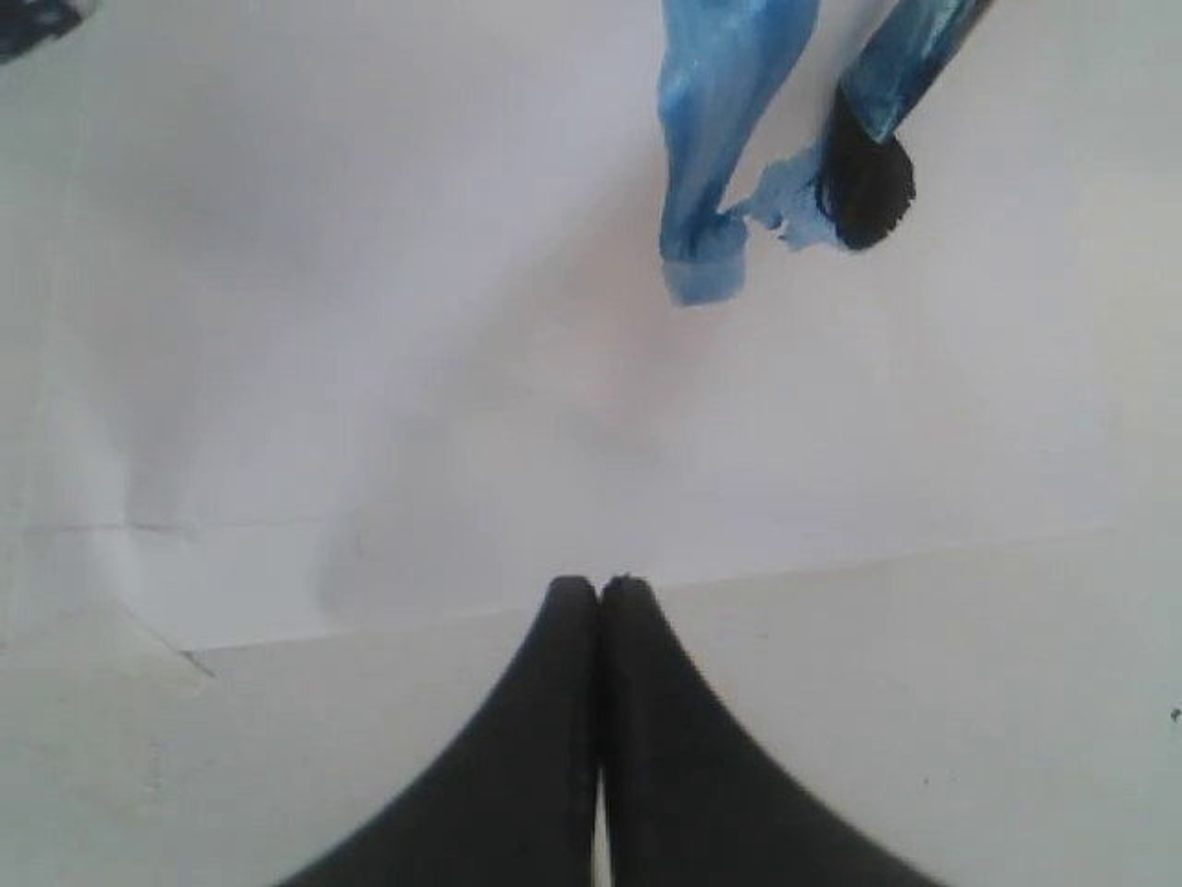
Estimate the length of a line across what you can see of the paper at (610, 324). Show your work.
Real size ≈ 20.3 cm
Opposite edges: (54, 324), (1090, 324)
Size in pixels = 1090 - 54 = 1036 px
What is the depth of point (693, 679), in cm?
9.0
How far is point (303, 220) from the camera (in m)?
0.144
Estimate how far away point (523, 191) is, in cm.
15.9
